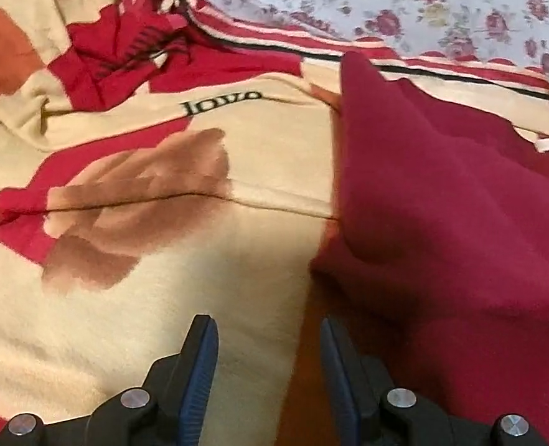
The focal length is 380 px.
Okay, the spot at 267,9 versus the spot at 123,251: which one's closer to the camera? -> The spot at 123,251.
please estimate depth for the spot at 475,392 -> Around 3.8 in.
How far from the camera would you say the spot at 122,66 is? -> Around 10.9 in.
